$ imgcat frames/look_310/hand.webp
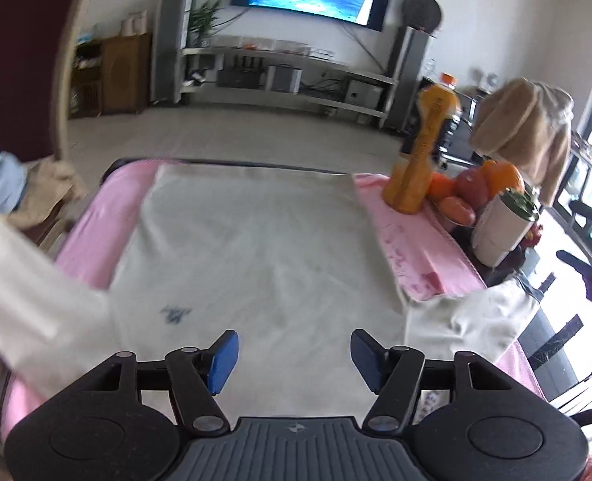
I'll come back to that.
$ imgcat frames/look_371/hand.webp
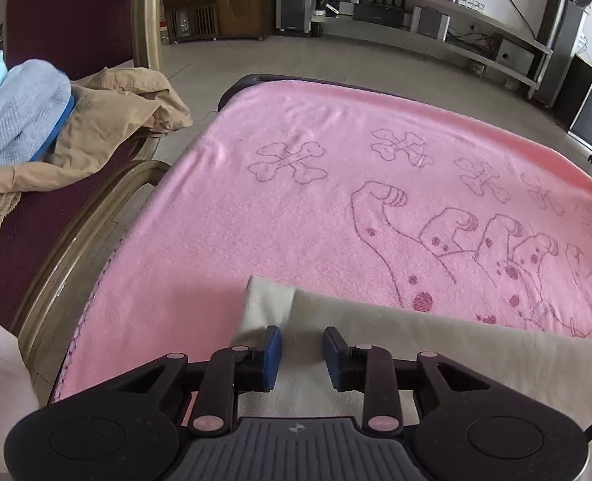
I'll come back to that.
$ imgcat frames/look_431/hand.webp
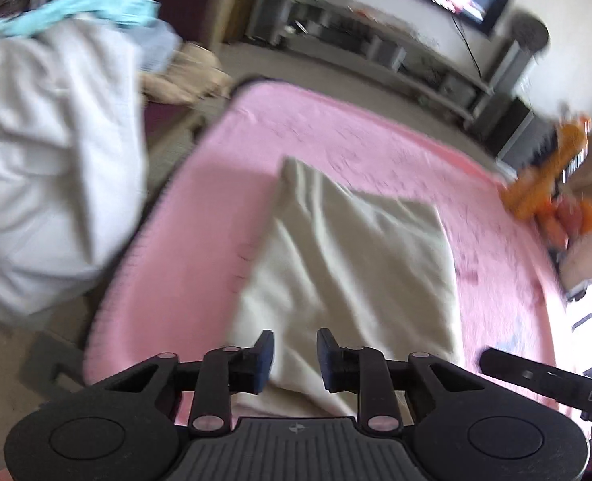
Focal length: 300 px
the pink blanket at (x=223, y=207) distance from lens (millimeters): 288
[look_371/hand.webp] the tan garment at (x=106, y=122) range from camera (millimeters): 199
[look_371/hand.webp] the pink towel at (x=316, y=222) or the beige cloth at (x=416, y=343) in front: beige cloth
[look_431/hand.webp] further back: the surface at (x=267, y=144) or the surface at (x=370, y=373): surface at (x=267, y=144)
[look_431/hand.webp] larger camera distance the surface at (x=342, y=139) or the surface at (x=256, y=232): surface at (x=342, y=139)
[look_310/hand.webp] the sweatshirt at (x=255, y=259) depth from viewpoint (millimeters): 392
